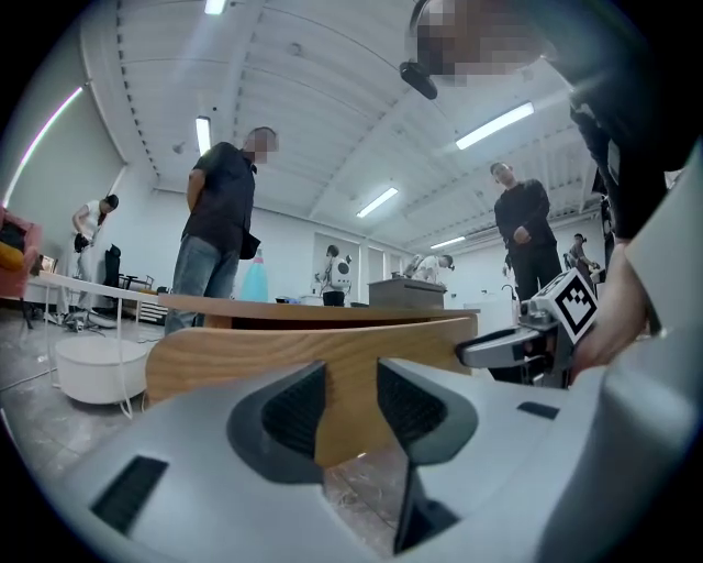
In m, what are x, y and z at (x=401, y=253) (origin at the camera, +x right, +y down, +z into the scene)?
(1.792, -1.035, 5.788)

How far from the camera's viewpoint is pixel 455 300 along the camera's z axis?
5286 mm

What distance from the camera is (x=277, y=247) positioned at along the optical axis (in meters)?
3.45

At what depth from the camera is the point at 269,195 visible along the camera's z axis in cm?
311.8

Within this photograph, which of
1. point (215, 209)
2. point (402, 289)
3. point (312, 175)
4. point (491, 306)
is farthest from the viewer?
point (312, 175)

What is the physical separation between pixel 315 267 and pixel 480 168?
13.055 feet

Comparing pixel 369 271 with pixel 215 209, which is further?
pixel 369 271

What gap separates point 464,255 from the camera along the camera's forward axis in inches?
200.23

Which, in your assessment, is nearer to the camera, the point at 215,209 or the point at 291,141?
the point at 215,209

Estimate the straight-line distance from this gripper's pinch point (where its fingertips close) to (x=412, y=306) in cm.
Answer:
139.7

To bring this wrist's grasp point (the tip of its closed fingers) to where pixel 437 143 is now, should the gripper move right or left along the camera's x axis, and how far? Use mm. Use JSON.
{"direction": "right", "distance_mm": 1265}

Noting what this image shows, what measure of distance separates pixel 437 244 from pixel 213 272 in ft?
17.81

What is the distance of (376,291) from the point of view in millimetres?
1628

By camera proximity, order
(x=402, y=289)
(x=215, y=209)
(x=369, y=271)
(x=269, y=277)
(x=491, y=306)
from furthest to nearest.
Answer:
(x=369, y=271) → (x=269, y=277) → (x=491, y=306) → (x=402, y=289) → (x=215, y=209)

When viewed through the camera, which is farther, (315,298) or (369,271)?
(369,271)

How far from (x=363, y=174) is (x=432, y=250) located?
3.88 m

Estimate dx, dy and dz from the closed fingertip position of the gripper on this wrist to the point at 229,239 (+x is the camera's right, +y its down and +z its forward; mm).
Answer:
(-585, -256, 554)

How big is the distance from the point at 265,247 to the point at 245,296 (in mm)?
3358

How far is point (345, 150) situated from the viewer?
7.066ft

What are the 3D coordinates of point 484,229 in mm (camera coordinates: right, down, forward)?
(3873, -1540, 3947)

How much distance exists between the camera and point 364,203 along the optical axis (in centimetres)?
353.2

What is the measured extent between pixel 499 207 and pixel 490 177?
6.482 ft

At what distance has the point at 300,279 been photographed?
12.053 ft

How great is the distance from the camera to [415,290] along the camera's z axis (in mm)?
1456

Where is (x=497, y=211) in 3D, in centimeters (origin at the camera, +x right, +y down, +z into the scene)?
(125.8, -61.1, 110.1)

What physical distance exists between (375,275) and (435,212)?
247.0 centimetres

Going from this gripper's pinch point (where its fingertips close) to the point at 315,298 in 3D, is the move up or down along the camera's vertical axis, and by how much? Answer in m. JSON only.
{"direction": "down", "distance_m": 0.272}
